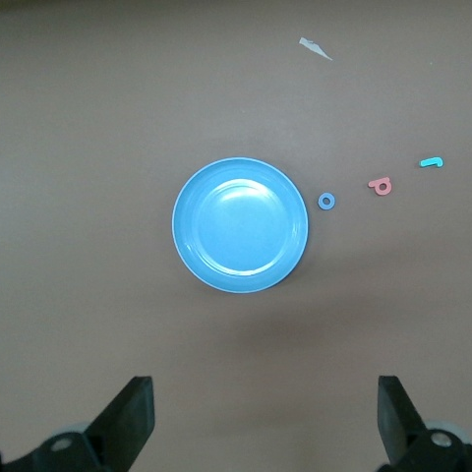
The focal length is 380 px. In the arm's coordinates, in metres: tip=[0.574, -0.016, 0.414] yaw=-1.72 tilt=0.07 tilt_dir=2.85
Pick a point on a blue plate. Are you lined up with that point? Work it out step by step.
Blue plate: at (239, 215)
Spot straight below the gripper: (287, 239)
Gap right in the image: about -0.071 m
Gap up in the image: about 0.036 m
Image right, in the arm's axes = (cos(yaw), sin(yaw)) = (cos(-1.72), sin(-1.72)) = (-0.149, -0.989)
Image up, in the arm's axes = (-sin(yaw), cos(yaw)) = (0.989, -0.149)
Move = gap right * image right + gap up * image up = -0.071 * (-0.149, -0.989) + 0.036 * (0.989, -0.149) = (0.046, 0.065) m
Goal = tip + move = (0.574, -0.016) + (0.046, 0.065) = (0.620, 0.049) m
Length of the move = sqrt(0.046^2 + 0.065^2) = 0.080 m
Lined up (within 0.02 m)? 0.080 >= 0.02, so no
